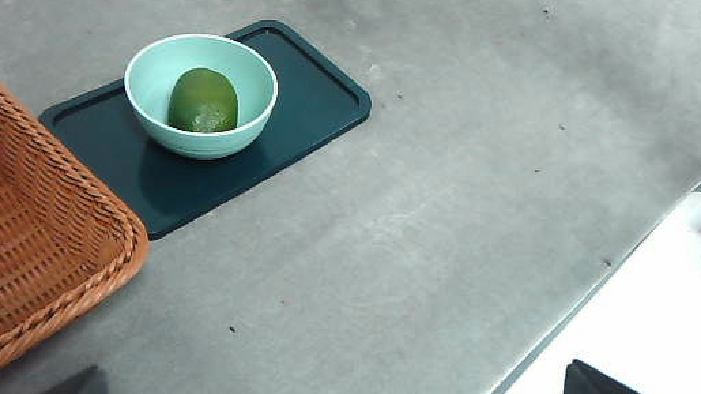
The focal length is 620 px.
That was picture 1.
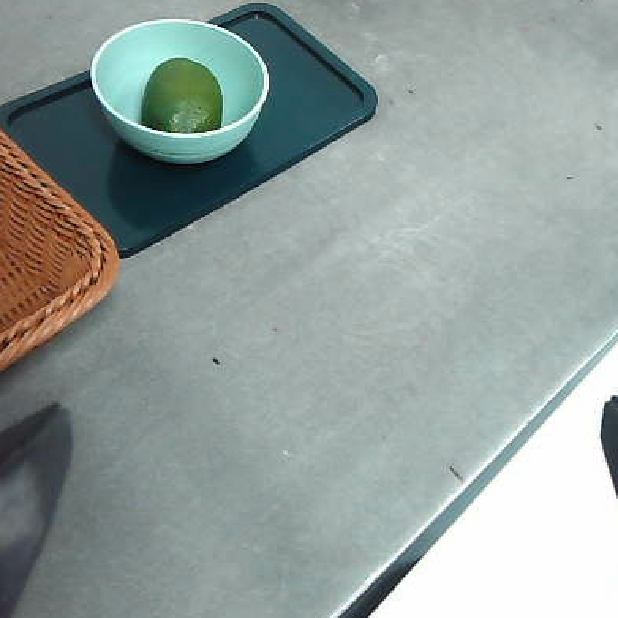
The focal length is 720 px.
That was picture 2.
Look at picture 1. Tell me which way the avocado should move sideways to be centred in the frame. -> right
